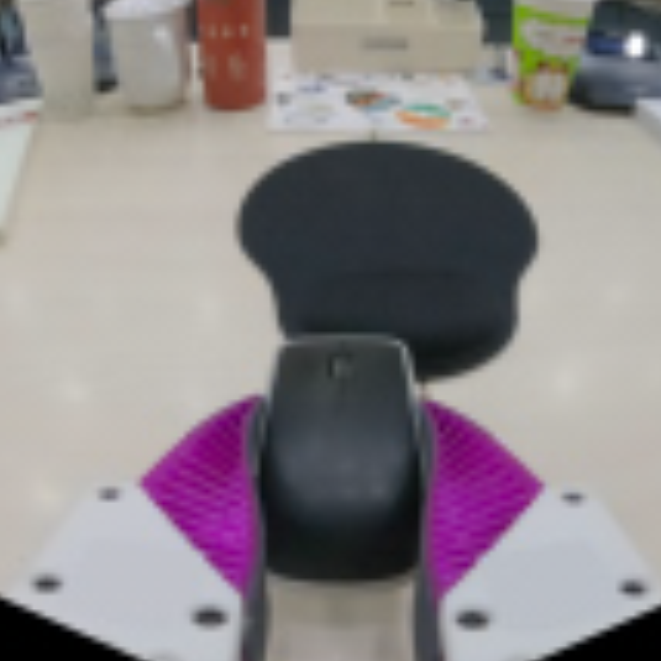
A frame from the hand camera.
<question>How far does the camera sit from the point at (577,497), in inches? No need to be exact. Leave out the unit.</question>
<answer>4</answer>
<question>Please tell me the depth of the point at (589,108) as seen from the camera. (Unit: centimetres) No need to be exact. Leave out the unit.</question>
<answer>51</answer>
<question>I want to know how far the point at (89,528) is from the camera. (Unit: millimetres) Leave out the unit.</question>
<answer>94</answer>
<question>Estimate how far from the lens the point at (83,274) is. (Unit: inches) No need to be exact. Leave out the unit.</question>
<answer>13</answer>
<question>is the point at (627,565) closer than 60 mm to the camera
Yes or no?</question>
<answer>no</answer>
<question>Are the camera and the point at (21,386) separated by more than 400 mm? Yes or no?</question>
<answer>no</answer>
